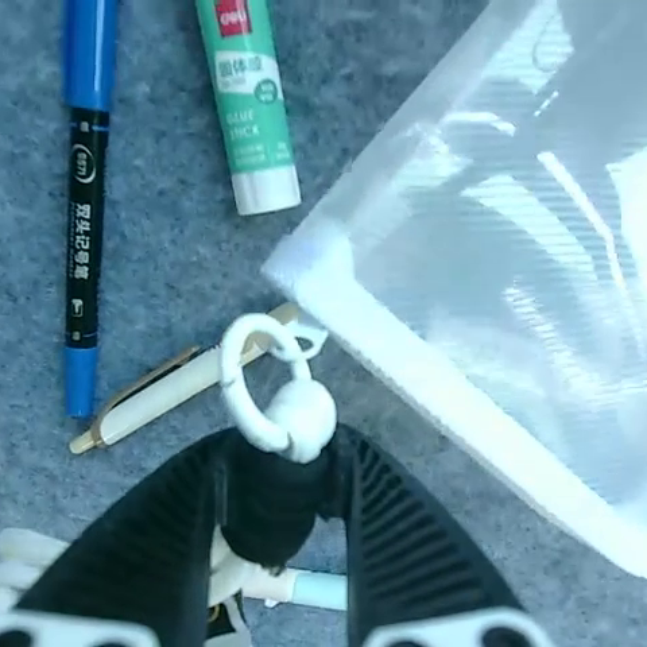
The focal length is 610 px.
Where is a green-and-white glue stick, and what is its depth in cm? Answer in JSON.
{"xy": [247, 109], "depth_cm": 17.2}
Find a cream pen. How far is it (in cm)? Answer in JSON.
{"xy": [170, 396], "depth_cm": 20.5}
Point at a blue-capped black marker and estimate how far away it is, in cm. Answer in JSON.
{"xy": [85, 202], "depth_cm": 18.4}
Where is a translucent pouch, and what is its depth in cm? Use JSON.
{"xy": [541, 270], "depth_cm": 19.9}
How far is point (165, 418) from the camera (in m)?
0.216
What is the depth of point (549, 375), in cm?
20.9
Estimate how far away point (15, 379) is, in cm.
21.2
